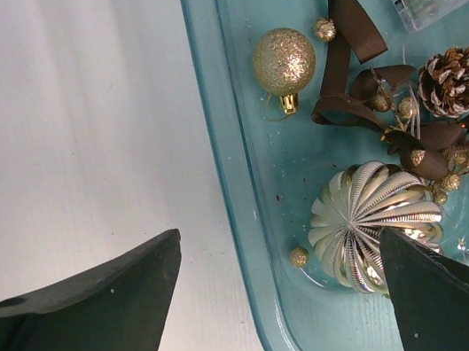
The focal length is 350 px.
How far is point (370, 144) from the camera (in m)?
0.240
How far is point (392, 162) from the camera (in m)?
0.241
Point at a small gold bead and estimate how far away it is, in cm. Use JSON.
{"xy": [300, 254], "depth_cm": 23.0}
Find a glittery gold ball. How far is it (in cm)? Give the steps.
Pixel: (284, 59)
Opposite edges: (260, 38), (306, 84)
Size in the image = sqrt((306 - 260)**2 + (84 - 38)**2) = 65 px
True size ~ 3.6 cm
Depth = focal length * true size / size in the image = 350 * 3.6 / 65 = 19.4 cm
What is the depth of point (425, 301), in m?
0.103
